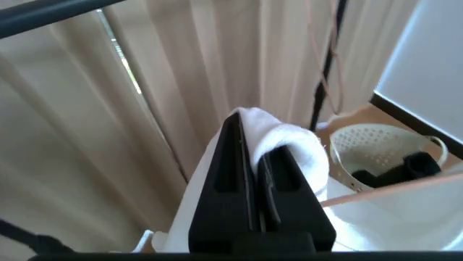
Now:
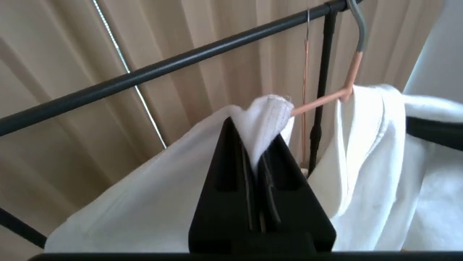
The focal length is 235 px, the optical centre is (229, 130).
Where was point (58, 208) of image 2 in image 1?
[20, 185]
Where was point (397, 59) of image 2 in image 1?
[397, 11]
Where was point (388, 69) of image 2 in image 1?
[387, 23]
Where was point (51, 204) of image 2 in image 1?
[11, 181]
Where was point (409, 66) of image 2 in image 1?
[406, 21]
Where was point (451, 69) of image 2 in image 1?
[450, 22]
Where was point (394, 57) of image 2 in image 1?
[395, 10]
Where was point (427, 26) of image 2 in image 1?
out of view
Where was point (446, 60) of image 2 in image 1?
[447, 12]
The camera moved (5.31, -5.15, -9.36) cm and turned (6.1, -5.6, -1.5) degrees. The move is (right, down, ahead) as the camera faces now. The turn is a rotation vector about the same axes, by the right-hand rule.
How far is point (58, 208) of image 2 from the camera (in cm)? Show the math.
Match in image 1: (20, 185)
Lens distortion: small
Without the rotation = (20, 185) rotated by (-6.1, 5.6, 1.5) degrees = (51, 202)
Parallax in x = 51 − 58 = -7 px, too small to triangulate
Depth by eye ≈ 73.2 cm
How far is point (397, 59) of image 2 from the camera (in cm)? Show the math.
Match in image 1: (397, 11)
Lens distortion: small
Without the rotation = (397, 11) rotated by (-6.1, 5.6, 1.5) degrees = (428, 38)
Parallax in x = 428 − 397 = 31 px
Pixels from centre = 428 − 229 = 199 px
Depth = (focal length × move right − pixels from centre × move ahead) ÷ parallax = (235 × 5.31 − 199 × (-9.36)) ÷ 31 = (1247.85 − (-1862.64)) ÷ 31 = 3110.49 ÷ 31 = 100.3 cm
